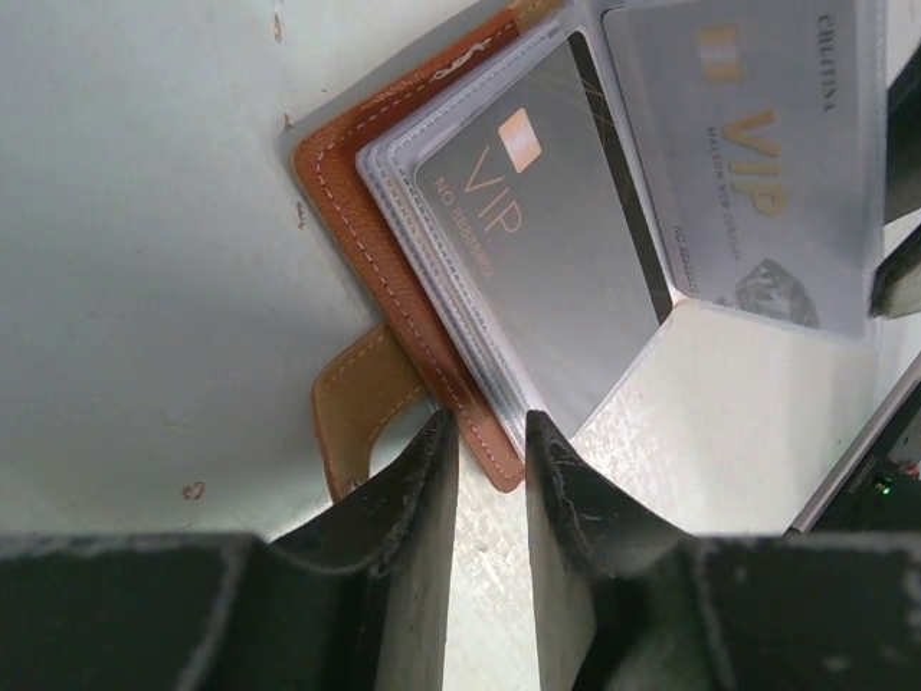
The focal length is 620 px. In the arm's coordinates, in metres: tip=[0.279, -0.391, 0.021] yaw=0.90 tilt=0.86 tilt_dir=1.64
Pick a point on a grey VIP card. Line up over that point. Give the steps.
Grey VIP card: pixel (759, 137)
Going straight down, the gripper lands at: (485, 418)
Offset right in the picture ≈ 0.046 m
Offset up in the picture ≈ 0.064 m
Picture right, in the arm's axes = (cos(yaw), sin(yaw)) = (cos(0.90), sin(0.90)) = (0.622, 0.783)
Picture up, in the arm's axes = (-sin(yaw), cos(yaw)) = (-0.783, 0.622)
Move = offset right × picture right + offset up × picture up = 0.046 × (0.622, 0.783) + 0.064 × (-0.783, 0.622) = (-0.022, 0.076) m
Target = tip + move = (0.279, -0.391) + (-0.022, 0.076) = (0.257, -0.315) m
Distance to move = √((-0.022)² + 0.076²) = 0.079 m
Lined up before the move (within 0.02 m)? 0.079 ≥ 0.02, so no
